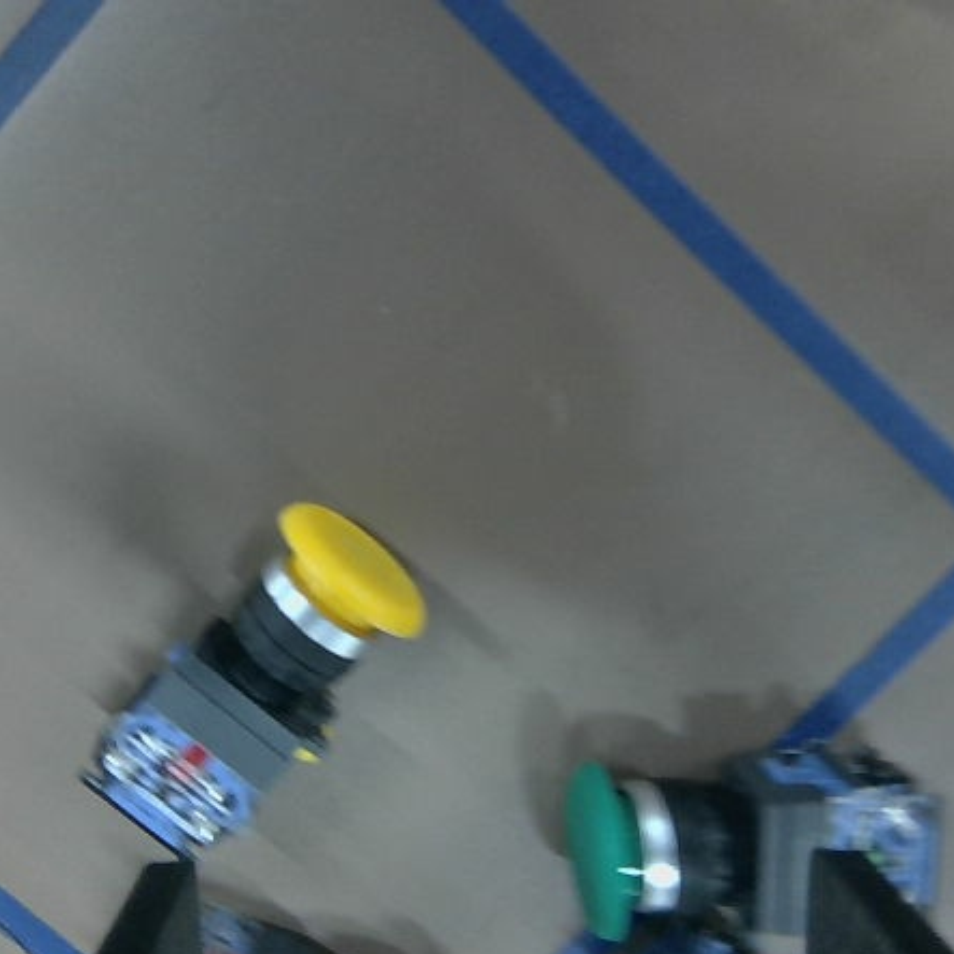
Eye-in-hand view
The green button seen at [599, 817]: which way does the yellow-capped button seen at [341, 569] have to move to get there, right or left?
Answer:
right
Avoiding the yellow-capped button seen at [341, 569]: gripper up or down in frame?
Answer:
down
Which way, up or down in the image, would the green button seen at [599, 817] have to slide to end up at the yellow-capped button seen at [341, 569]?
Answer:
up
